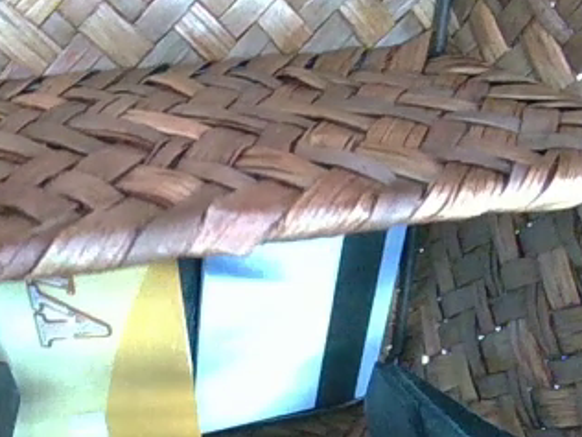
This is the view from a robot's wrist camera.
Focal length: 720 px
depth at the point at [11, 104]:
15 cm.
the point at [525, 6] distance to camera:
17 cm.
the point at [8, 172] z distance from camera:
11 cm.
depth at the point at [159, 214]:
10 cm.
3D dist the point at [525, 6] to the point at [11, 104]:
11 cm.
depth to the point at [483, 2]:
18 cm.
